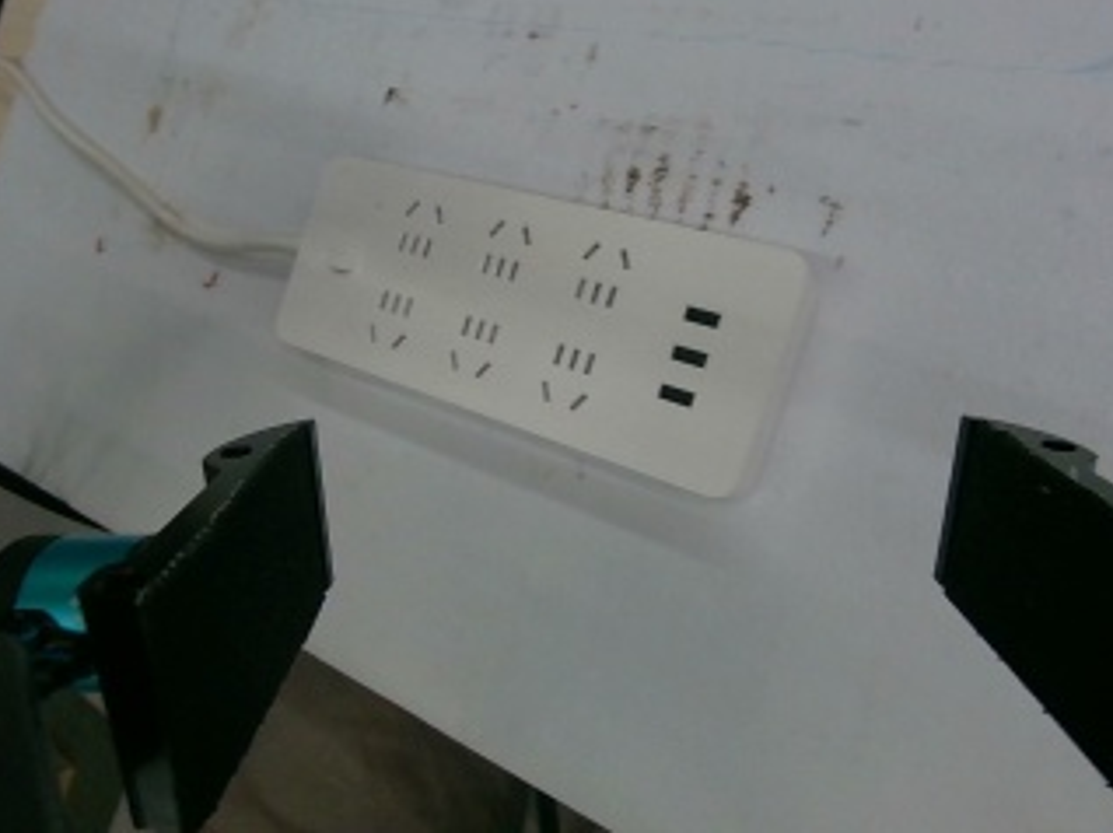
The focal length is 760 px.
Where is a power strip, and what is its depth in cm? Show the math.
Location: (596, 323)
Opposite edges: (511, 425), (577, 207)
Apparent span = sqrt((577 - 511)**2 + (425 - 207)**2) = 228 px
Actual span ~ 8.5 cm
Depth = focal length * actual span / apparent span = 760 * 8.5 / 228 = 28.3 cm
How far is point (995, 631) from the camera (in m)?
0.09
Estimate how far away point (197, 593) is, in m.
0.07
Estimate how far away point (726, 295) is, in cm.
25.5
